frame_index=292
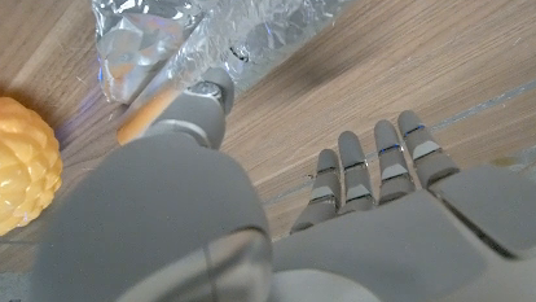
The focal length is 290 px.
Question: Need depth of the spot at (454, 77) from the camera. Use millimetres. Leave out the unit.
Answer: 270

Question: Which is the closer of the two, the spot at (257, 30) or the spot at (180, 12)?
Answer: spot at (257, 30)

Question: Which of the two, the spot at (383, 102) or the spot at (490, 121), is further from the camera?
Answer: spot at (490, 121)

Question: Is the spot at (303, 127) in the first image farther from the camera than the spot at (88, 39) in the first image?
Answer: yes

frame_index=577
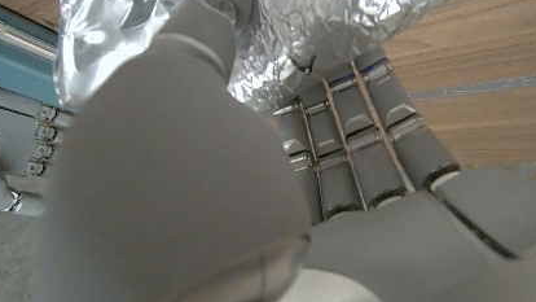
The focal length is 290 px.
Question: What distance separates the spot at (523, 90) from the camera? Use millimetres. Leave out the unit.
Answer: 268

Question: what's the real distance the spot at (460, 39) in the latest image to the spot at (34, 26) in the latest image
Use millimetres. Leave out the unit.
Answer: 383

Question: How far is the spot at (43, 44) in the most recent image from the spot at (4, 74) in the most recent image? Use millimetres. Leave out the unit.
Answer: 42

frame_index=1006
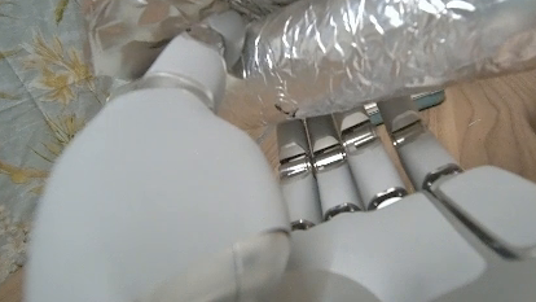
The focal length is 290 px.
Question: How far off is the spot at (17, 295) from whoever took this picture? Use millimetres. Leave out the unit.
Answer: 358

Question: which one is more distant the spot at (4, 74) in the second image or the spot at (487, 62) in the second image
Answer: spot at (4, 74) in the second image

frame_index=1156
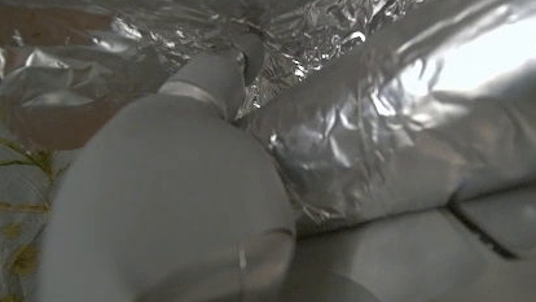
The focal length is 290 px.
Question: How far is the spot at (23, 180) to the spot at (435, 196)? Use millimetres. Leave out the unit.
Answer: 491

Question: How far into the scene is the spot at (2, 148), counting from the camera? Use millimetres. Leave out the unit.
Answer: 410

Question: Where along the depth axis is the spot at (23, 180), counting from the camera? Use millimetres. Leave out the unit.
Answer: 412

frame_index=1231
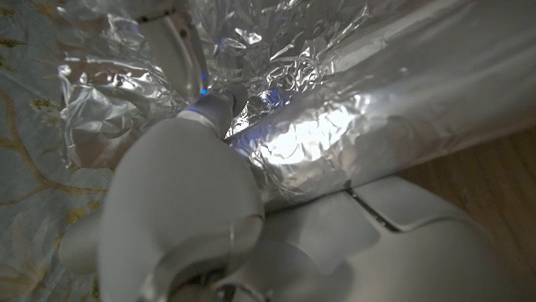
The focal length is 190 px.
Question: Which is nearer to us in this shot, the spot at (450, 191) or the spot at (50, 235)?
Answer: spot at (450, 191)

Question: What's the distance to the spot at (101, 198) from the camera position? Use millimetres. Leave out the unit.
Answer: 380

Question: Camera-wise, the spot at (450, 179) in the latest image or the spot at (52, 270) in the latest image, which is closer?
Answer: spot at (450, 179) in the latest image

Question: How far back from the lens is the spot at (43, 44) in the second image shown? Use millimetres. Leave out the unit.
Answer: 294

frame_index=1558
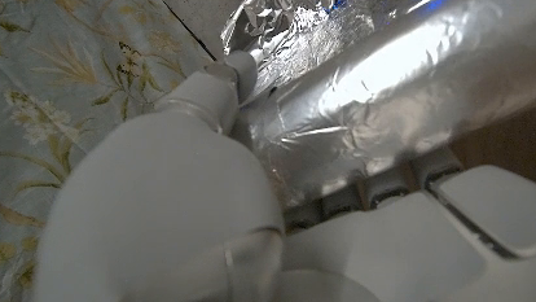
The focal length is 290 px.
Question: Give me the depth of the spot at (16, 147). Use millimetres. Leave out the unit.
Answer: 464

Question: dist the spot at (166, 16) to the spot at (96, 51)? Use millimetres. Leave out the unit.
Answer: 257

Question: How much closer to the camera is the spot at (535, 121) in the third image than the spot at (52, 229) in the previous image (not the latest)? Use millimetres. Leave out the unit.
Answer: 123

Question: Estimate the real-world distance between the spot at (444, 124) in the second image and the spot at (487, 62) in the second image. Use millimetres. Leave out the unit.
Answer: 133

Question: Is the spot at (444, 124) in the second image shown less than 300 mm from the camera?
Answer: no

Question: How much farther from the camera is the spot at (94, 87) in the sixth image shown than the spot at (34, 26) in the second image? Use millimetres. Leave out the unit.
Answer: 296

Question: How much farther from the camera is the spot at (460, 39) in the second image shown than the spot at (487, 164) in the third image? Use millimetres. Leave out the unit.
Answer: 39

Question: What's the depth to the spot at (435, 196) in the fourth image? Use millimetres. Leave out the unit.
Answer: 64

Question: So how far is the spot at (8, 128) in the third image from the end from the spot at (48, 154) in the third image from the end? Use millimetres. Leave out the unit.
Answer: 51

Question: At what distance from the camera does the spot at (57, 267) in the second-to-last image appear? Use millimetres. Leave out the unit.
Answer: 309

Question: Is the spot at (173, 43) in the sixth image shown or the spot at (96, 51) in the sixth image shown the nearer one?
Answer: spot at (96, 51) in the sixth image shown

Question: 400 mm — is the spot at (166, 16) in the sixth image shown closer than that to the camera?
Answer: no

